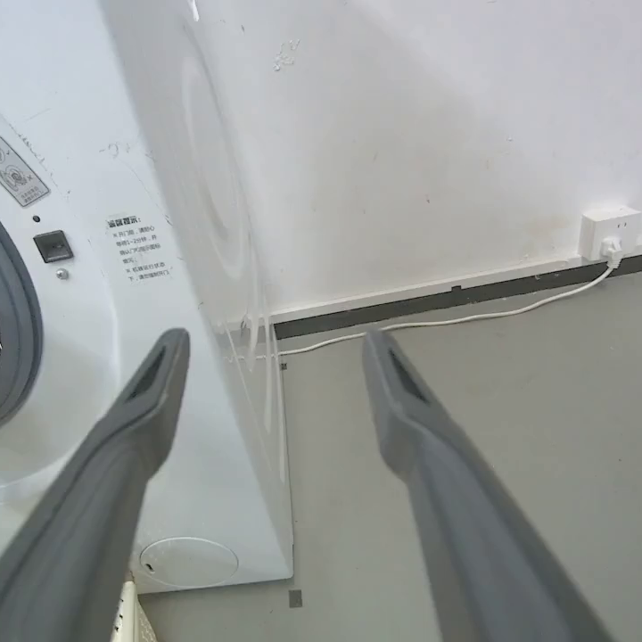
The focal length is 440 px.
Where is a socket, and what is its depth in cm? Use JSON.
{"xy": [612, 221], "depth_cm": 84.6}
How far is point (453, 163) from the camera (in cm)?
80.6
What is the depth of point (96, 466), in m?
0.07
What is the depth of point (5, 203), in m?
0.31
